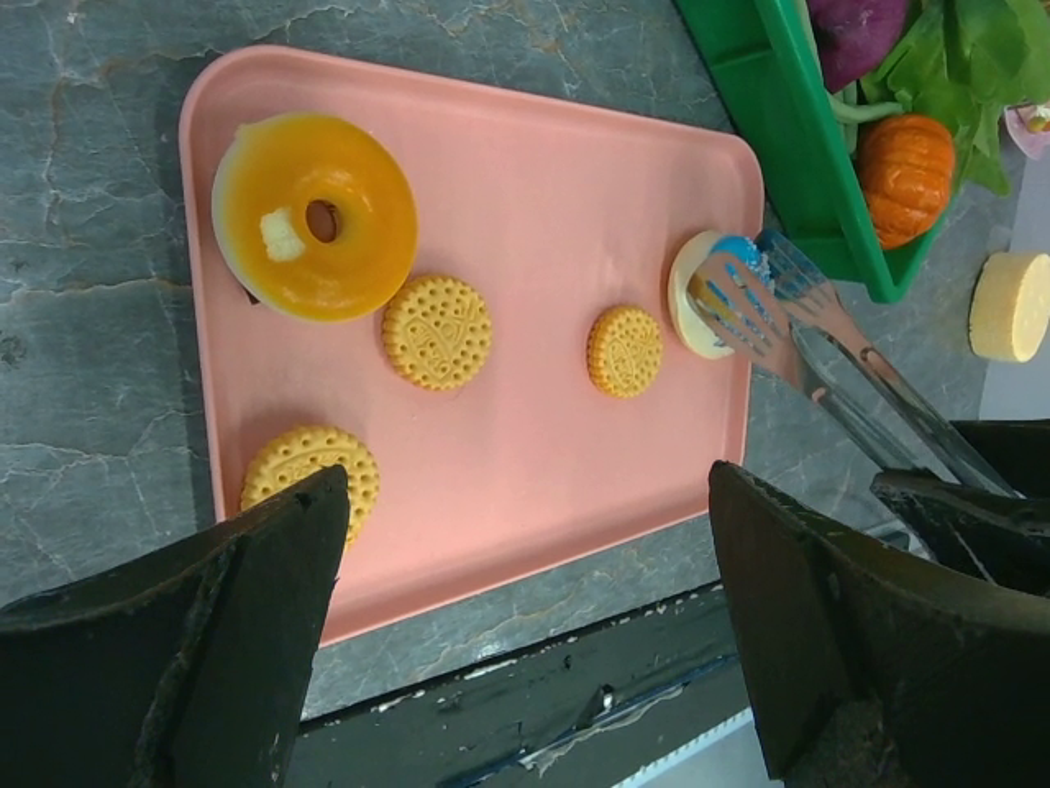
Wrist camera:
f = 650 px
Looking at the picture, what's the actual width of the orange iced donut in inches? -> 2.6 inches
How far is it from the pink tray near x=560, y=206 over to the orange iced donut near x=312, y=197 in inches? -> 5.1 inches
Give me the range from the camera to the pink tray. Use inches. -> 11.9 inches
